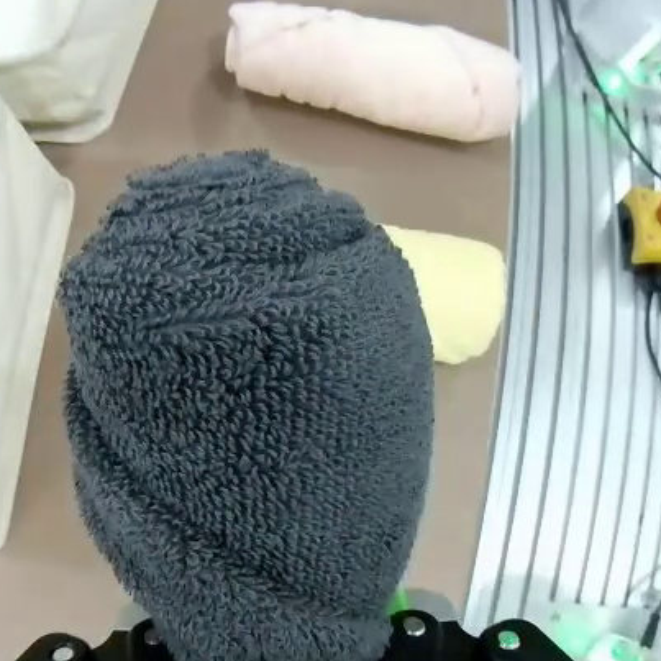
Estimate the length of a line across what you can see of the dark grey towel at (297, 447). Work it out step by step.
Real size ≈ 5.8 cm
Opposite edges: (75, 457), (432, 441)
Size in pixels = sqrt((432 - 75)^2 + (457 - 441)^2) = 357 px
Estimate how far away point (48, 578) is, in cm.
37.9
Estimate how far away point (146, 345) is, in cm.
7.8
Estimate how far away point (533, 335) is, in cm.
54.6
